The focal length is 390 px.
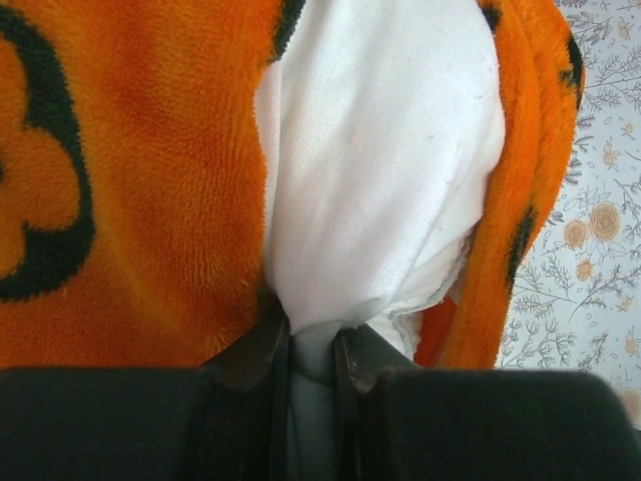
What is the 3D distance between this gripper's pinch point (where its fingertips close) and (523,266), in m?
0.307

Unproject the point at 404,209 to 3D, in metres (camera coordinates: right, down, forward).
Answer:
(0.025, -0.009, 0.119)

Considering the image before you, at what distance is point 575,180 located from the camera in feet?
1.295

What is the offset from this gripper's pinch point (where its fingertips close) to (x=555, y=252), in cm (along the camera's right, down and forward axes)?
(23.8, -0.6, 24.0)

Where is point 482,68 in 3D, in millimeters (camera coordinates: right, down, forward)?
(50, -53, 121)

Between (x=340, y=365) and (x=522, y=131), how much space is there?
4.05 inches

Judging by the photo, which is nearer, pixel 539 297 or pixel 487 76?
pixel 487 76

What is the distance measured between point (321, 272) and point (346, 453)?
0.054 metres

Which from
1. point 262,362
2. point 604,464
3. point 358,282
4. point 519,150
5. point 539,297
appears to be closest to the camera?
point 604,464

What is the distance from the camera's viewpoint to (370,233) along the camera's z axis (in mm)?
116

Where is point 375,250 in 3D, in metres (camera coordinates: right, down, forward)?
(0.016, 0.003, 0.115)

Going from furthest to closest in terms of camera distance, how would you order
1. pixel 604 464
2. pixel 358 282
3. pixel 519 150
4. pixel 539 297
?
pixel 539 297, pixel 519 150, pixel 358 282, pixel 604 464

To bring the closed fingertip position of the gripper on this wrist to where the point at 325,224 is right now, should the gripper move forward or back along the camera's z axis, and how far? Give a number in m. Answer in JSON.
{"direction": "back", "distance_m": 0.031}

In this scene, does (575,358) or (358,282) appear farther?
(575,358)

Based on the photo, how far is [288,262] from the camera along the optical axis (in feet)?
0.386

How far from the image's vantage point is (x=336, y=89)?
12.2 centimetres

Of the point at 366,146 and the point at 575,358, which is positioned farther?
the point at 575,358

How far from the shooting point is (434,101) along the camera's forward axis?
11.9 centimetres

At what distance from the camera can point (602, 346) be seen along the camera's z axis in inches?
16.04

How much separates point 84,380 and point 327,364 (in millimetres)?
79

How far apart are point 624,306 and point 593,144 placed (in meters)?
0.174

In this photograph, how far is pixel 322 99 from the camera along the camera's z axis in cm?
12.1

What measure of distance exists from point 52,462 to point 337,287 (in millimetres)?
84

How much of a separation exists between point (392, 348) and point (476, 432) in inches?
2.34

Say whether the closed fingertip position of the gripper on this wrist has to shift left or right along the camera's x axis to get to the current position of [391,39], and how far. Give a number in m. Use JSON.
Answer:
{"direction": "right", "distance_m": 0.025}

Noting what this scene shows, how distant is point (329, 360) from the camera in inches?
4.23

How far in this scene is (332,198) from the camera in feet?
0.393
